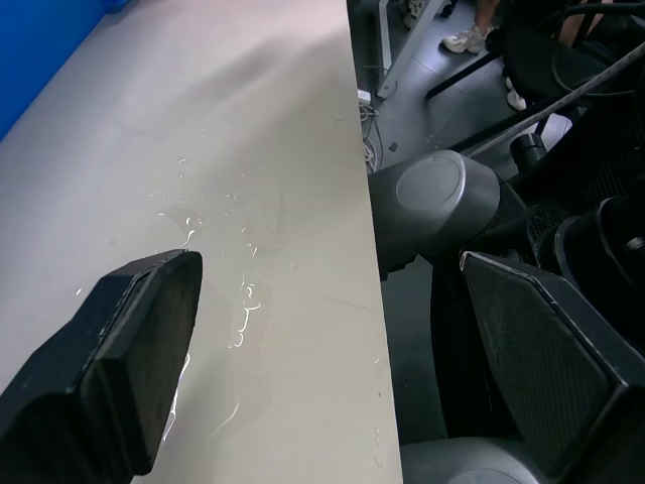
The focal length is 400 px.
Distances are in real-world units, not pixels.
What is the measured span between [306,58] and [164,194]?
16.9cm

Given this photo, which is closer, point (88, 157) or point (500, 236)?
point (88, 157)

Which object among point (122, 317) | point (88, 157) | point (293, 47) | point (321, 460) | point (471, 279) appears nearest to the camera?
point (122, 317)

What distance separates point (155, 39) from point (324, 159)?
0.139 meters

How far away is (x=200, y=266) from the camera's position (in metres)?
0.102

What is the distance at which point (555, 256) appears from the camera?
0.888 ft

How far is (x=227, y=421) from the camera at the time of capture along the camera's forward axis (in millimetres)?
141

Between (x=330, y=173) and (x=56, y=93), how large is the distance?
6.09 inches

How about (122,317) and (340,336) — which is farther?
(340,336)

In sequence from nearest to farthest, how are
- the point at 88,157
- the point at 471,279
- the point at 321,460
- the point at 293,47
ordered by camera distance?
the point at 471,279 → the point at 321,460 → the point at 88,157 → the point at 293,47

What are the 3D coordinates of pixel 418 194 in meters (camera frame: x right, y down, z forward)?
(0.086, -0.041, 0.344)

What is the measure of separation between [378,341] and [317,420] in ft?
0.150

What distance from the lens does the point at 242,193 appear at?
209mm

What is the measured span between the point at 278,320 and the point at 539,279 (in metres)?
0.116

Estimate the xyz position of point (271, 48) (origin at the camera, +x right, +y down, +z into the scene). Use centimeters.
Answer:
(-3.6, -14.4, 29.3)

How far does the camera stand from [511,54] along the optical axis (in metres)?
0.953

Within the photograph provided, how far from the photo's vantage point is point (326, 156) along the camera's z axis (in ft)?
0.797

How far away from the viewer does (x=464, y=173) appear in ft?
1.092

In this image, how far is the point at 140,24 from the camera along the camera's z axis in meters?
0.257

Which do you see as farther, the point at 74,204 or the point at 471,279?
the point at 74,204

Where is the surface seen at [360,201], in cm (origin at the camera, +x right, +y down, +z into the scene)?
(2.3, -2.3, 22.9)

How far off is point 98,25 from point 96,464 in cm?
26.1

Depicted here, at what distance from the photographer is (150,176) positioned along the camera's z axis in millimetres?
199
